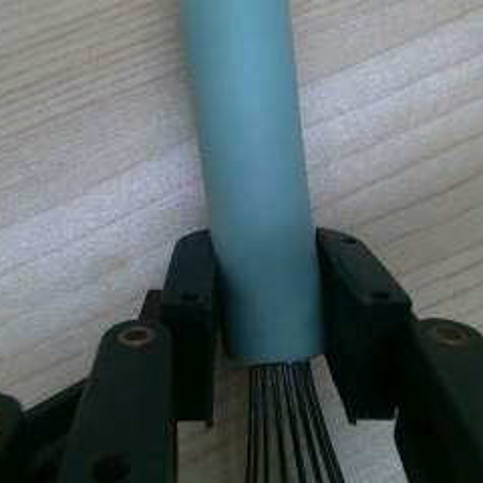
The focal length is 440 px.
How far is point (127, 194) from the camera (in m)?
0.11
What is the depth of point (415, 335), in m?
0.07
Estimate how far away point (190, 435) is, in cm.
11.0
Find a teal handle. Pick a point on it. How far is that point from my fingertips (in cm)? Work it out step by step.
Where the fingertips would meet: at (256, 270), depth ≈ 11.4 cm
Teal handle: at (238, 35), depth ≈ 7.6 cm
Forward = object depth − fingertip depth = 7.6 − 11.4 = -3.8 cm
Right of the fingertips ≈ -0.6 cm
Down from the fingertips ≈ -4.3 cm
Total distance = √(forward² + right² + down²) = √((-3.8)² + (-0.6)² + (-4.3)²) = 5.8 cm
